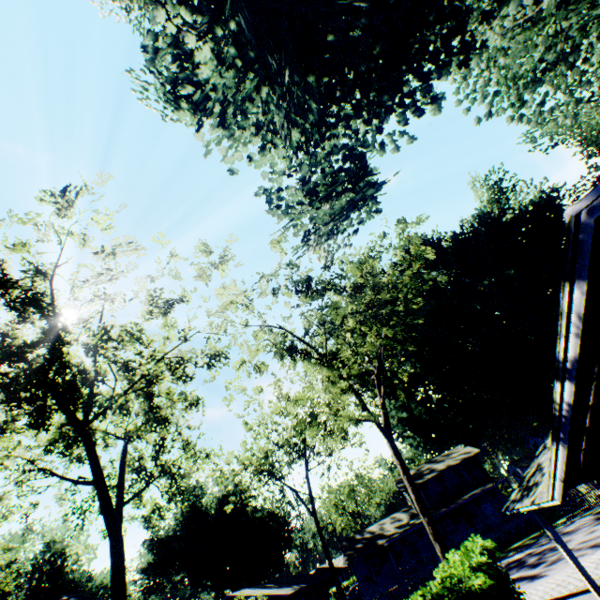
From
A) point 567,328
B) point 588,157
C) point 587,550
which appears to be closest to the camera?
point 567,328

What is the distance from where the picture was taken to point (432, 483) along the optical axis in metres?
38.7

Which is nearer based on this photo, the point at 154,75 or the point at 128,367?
the point at 154,75

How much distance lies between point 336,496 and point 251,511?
30540 mm

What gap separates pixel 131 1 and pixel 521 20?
424 inches

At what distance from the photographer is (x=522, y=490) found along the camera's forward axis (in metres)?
8.92

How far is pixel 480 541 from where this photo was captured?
12.2 m

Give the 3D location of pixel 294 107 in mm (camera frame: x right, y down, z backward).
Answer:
(-100, -3735, -5816)

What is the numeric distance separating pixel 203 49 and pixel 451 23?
7.71 m

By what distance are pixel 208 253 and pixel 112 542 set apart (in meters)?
14.5

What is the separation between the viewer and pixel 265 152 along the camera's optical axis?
572 cm

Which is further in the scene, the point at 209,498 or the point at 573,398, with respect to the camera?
the point at 209,498

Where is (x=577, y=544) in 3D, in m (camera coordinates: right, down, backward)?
(17.07, 15.05, -18.48)

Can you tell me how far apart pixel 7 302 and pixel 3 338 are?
204 cm

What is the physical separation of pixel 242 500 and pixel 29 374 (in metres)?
60.4

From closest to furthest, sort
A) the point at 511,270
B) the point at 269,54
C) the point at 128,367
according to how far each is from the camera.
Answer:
the point at 269,54, the point at 128,367, the point at 511,270

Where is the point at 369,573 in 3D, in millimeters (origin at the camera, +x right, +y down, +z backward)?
(8207, 32111, -35250)

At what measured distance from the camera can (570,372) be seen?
14.0 ft

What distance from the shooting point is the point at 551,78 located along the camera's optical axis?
27.3 feet

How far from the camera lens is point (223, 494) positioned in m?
58.4

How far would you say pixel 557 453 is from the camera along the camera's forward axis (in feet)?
18.0

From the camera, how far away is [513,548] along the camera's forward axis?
86.0 ft

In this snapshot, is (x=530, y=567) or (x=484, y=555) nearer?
(x=484, y=555)
